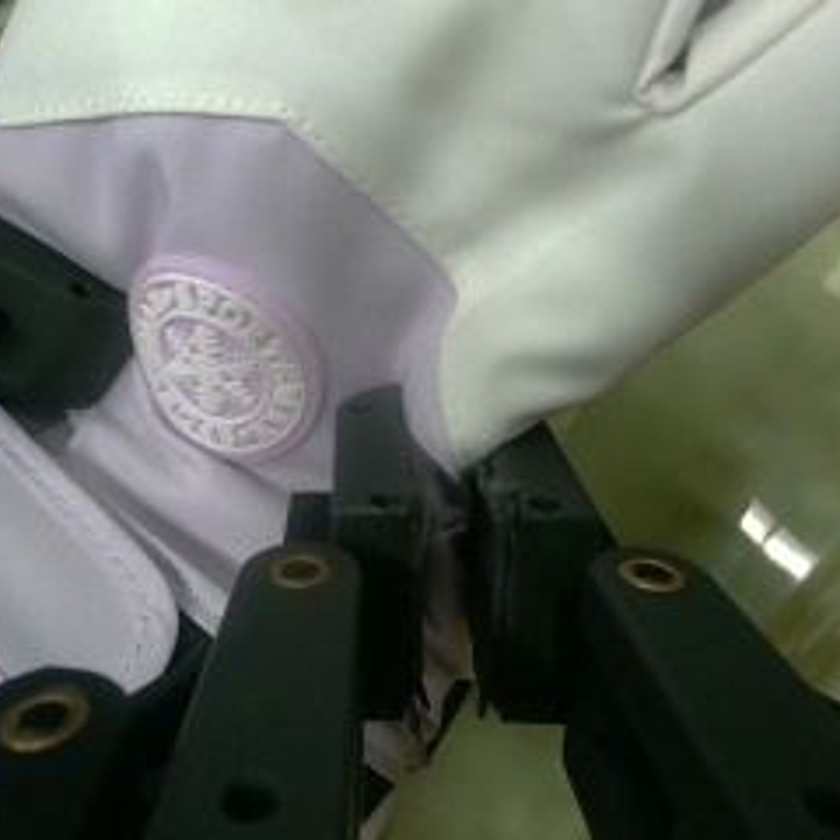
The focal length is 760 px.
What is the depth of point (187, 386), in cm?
9.5
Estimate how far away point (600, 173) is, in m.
0.078
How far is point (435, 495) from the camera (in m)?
0.092
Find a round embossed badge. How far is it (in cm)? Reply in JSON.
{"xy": [229, 362], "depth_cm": 9.2}
